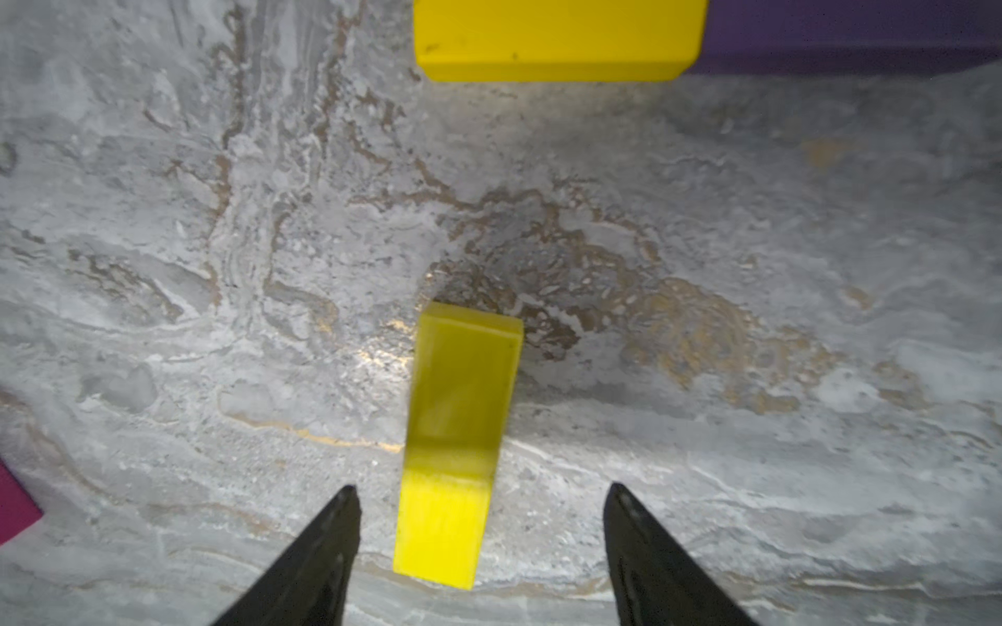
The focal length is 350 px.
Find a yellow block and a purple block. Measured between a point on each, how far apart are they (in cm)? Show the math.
Yellow block: at (467, 348), depth ≈ 9.6 cm
Purple block: at (763, 35), depth ≈ 7.2 cm
Offset across the image ≈ 8.8 cm
Depth offset = 9.6 - 7.2 = 2.4 cm
Total distance = √(offset across the image² + depth offset²) = √(8.8² + 2.4²) = 9.1 cm
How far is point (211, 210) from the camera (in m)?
0.109
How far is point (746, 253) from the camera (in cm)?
9.7
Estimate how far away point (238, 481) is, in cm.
13.5
